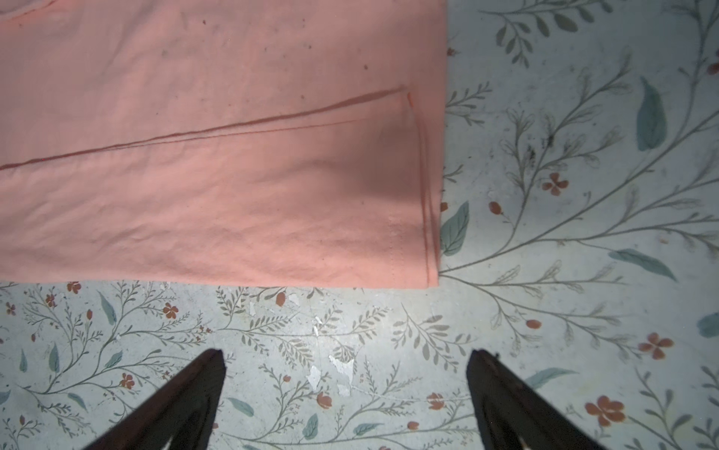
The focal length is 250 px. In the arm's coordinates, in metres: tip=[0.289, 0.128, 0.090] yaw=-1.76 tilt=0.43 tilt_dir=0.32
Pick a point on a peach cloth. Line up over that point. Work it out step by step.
Peach cloth: pixel (221, 138)
Spot straight below the gripper: (369, 289)
Offset right in the image ~ -0.106 m
Offset up in the image ~ 0.096 m
Image right, in the arm's axes = (cos(yaw), sin(yaw)) = (cos(-1.76), sin(-1.76)) = (-0.188, -0.982)
Image up, in the arm's axes = (-sin(yaw), cos(yaw)) = (0.982, -0.188)
Move = offset right * image right + offset up * image up = -0.106 * (-0.188, -0.982) + 0.096 * (0.982, -0.188) = (0.114, 0.086) m
New position = tip + move = (0.289, 0.128) + (0.114, 0.086) = (0.403, 0.214) m
Distance to move = sqrt(0.114**2 + 0.086**2) = 0.143 m
Lined up before moving (within 0.02 m)? 0.143 >= 0.02, so no
